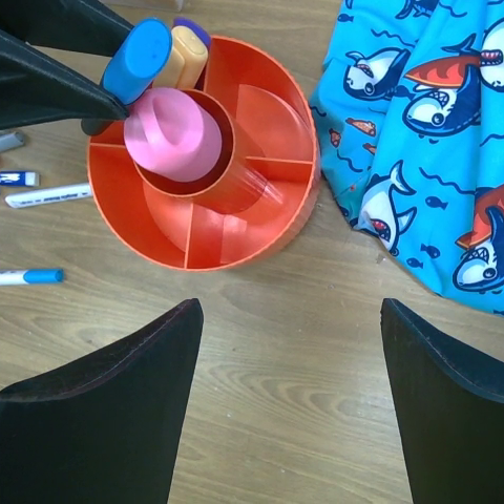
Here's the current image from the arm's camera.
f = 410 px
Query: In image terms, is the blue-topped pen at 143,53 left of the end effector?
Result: Yes.
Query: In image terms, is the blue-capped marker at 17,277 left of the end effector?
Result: Yes.
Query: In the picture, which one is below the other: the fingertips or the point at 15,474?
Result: The point at 15,474.
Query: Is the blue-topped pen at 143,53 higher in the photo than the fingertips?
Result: Yes.
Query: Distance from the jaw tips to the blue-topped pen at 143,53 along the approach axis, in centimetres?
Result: Roughly 7.6 cm.
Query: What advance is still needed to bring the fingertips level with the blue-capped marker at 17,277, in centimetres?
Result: Roughly 13.9 cm.
